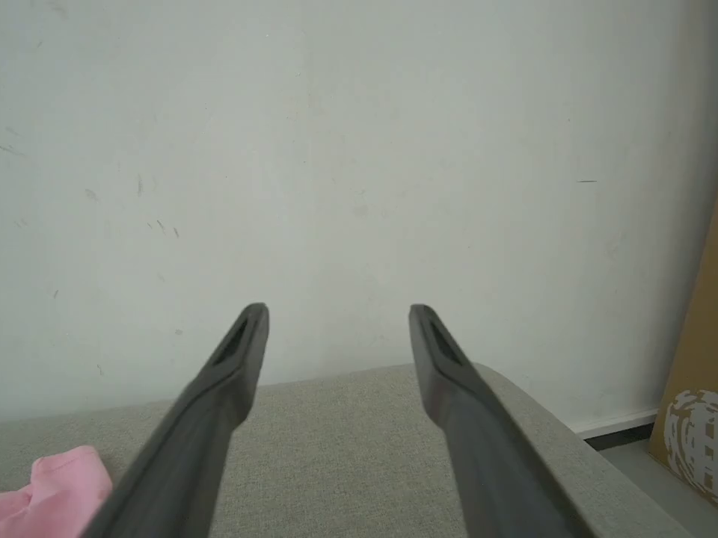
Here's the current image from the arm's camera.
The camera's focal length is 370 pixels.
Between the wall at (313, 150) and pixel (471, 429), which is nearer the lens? Pixel (471, 429), it seems.
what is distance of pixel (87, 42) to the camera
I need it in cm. The camera is 39.8 centimeters from pixel (87, 42).
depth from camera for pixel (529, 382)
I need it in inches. I'd estimate 26.6 inches.
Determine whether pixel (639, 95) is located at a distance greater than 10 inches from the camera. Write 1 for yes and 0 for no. 1
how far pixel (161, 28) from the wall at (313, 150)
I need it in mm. Just about 221 millimeters.
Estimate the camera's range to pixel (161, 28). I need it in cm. 40.9 centimeters.
